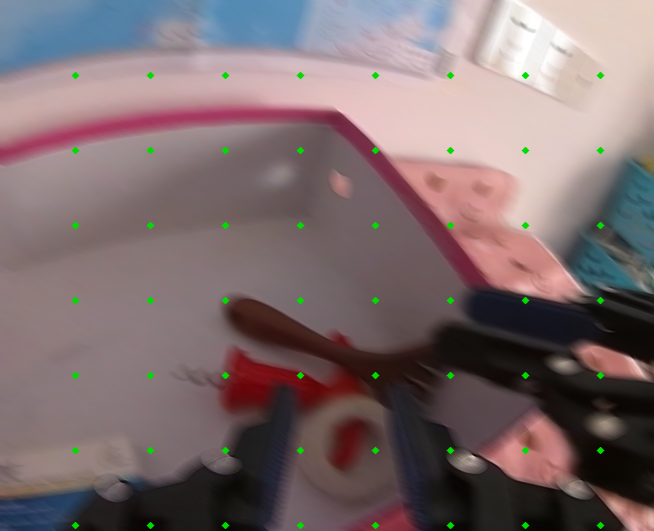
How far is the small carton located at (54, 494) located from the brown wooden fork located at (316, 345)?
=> 0.174 m
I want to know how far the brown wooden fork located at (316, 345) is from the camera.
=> The brown wooden fork located at (316, 345) sits about 0.218 m away.
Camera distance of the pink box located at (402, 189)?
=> Looks like 0.217 m.
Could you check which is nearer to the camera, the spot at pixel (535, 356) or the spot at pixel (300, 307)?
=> The spot at pixel (535, 356) is closer to the camera.
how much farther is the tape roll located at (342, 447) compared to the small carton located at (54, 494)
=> 0.081 m farther.
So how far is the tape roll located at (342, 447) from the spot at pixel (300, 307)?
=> roughly 0.103 m
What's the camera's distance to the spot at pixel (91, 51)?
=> Its depth is about 0.175 m.
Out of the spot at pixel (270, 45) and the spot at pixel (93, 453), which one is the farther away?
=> I think the spot at pixel (270, 45).
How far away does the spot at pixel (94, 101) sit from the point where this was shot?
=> Approximately 0.202 m.
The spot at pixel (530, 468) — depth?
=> Roughly 0.208 m.
